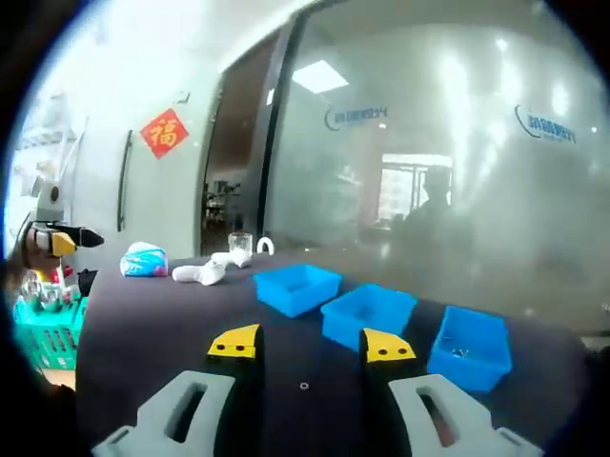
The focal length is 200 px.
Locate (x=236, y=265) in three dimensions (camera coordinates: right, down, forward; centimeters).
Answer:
(-23.8, 9.3, 57.4)

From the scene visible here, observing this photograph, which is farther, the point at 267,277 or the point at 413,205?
the point at 413,205

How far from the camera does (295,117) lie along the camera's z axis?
0.760 meters

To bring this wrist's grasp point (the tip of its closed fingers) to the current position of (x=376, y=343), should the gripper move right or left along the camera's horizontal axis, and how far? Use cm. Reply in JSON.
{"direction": "right", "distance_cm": 1.8}

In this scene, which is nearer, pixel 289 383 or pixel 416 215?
pixel 289 383

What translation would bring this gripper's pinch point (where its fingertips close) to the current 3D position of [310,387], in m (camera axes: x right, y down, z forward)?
(-0.018, 0.118, 0.052)

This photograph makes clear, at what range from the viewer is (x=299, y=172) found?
0.758 meters

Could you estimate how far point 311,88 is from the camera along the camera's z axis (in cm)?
70.0

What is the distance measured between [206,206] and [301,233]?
3.825 ft

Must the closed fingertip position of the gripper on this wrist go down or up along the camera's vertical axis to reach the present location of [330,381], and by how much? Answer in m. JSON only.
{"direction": "down", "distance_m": 0.119}

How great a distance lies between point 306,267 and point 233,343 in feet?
1.402

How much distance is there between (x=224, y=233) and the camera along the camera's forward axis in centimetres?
164.0

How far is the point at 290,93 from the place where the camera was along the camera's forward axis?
0.778 meters

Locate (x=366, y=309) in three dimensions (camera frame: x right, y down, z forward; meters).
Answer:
(0.103, 0.154, 0.385)

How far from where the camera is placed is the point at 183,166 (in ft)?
4.278

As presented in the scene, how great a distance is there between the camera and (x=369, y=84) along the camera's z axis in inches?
21.35

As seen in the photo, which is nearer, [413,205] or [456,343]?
[456,343]

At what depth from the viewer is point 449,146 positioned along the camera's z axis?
42.1cm

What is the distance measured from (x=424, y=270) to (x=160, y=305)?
2.048ft

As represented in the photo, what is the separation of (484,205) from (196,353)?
2.146ft

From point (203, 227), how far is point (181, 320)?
4.854 ft

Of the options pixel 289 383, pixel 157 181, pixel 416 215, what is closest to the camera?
pixel 289 383

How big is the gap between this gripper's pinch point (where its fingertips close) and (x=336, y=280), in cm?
31.1

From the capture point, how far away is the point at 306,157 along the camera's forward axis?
73.3 cm

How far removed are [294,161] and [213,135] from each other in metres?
1.157

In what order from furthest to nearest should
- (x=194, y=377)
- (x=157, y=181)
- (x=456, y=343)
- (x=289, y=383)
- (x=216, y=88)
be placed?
(x=216, y=88) → (x=157, y=181) → (x=456, y=343) → (x=289, y=383) → (x=194, y=377)

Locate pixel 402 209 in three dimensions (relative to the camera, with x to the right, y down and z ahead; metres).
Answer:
(0.242, -0.069, 0.526)
